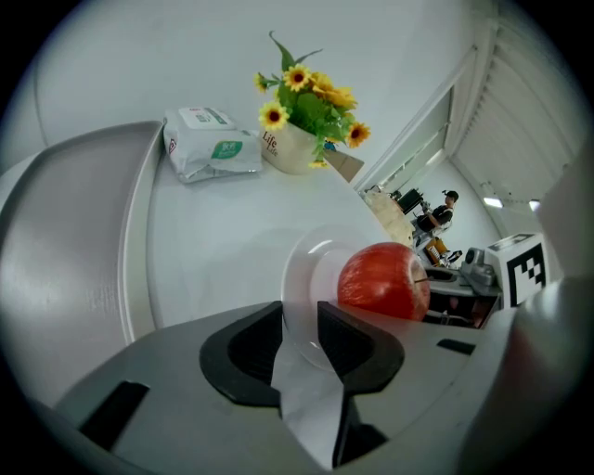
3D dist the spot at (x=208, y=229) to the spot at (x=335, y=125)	0.21 m
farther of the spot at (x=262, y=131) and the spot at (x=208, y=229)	the spot at (x=262, y=131)
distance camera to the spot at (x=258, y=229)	0.15 m
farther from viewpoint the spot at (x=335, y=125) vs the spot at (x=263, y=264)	the spot at (x=335, y=125)
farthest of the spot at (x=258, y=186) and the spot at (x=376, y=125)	the spot at (x=376, y=125)
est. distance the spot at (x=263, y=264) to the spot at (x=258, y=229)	0.04 m
